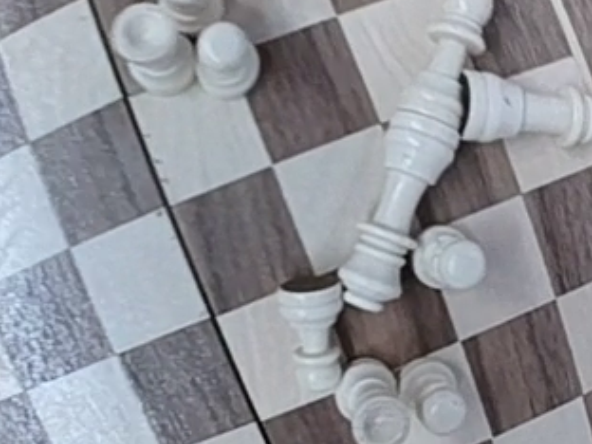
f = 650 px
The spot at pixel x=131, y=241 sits 163 mm from the camera.
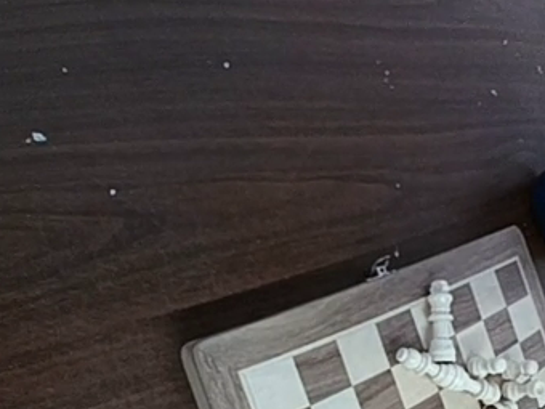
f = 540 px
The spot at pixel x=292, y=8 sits 411 mm from the camera.
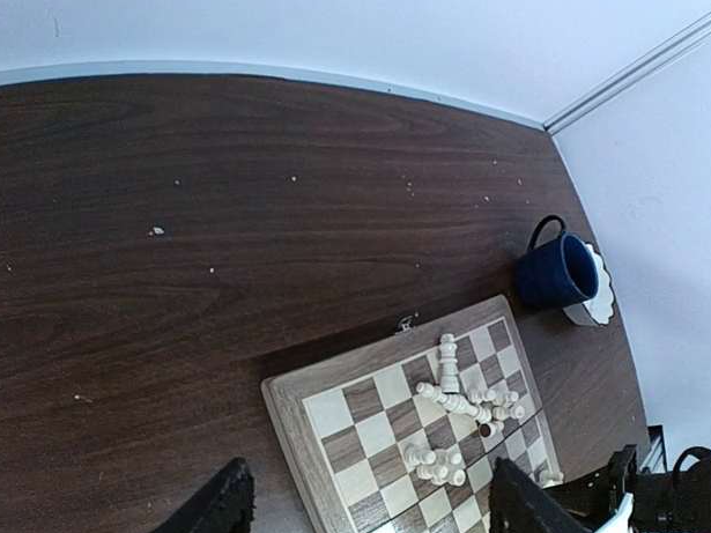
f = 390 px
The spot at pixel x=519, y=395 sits 383 mm from the camera.
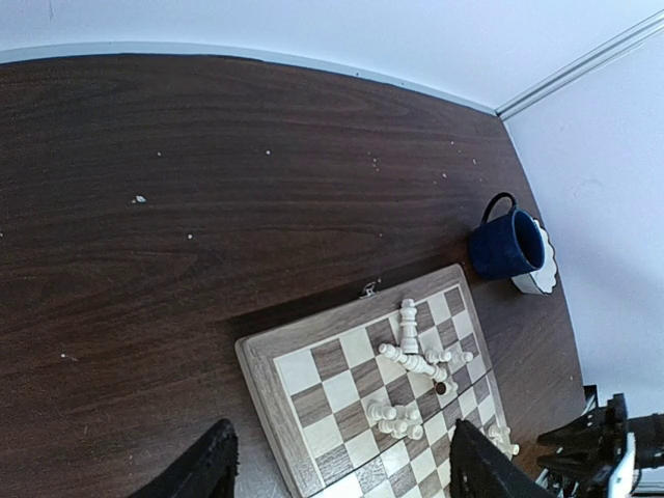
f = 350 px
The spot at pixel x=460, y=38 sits 464 mm from the camera.
